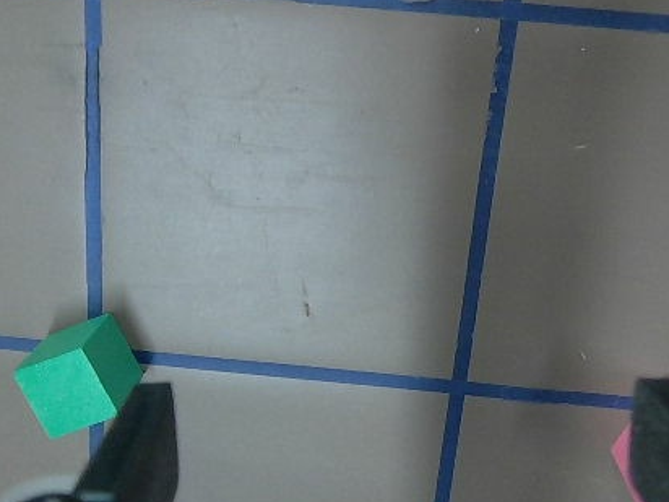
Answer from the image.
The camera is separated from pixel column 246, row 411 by 52.3 cm.
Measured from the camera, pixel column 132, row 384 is 50.0 cm away.
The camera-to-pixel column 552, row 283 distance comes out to 47.6 cm.
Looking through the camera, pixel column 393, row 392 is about 51.0 cm away.
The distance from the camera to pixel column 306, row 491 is 54.1 cm.
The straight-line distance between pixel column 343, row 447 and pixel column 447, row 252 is 15.7 cm.
